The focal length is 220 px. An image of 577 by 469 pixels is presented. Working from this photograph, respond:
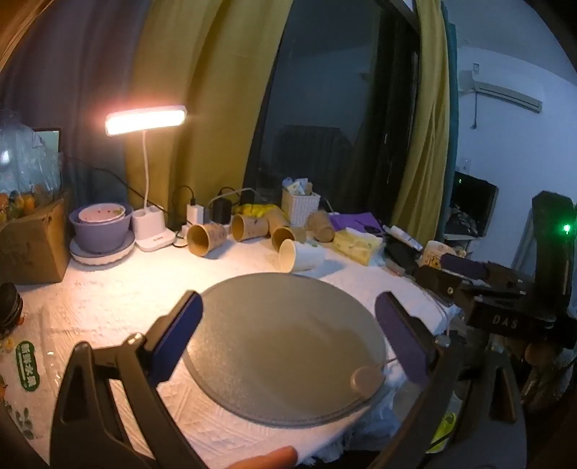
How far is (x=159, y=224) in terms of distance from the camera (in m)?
0.497

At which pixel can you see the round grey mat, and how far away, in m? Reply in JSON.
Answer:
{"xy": [285, 346], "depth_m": 0.282}

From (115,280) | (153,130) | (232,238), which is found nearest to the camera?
(115,280)

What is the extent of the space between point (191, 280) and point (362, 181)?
3.811ft

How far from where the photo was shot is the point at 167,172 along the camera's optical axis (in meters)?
0.476

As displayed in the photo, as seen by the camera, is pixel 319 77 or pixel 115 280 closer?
pixel 115 280

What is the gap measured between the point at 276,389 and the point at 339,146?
1.091 m

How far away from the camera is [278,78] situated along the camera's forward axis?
2.103 feet

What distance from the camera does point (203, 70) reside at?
0.418m

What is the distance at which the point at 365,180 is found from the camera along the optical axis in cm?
125.3

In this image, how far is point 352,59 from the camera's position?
0.887 metres

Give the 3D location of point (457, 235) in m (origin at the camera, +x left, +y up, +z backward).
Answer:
(-1.118, -0.005, -1.142)

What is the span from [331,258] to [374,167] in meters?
0.875

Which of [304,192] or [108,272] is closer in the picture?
[108,272]

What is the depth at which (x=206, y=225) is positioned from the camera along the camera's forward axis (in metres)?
0.476

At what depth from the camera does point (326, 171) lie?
1055 mm

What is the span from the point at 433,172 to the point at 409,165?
0.169 meters

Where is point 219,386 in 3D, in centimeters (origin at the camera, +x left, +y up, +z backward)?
(8.0, -17.7, -20.4)

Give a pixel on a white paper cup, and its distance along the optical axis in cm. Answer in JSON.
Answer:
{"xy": [301, 255], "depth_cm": 45.4}
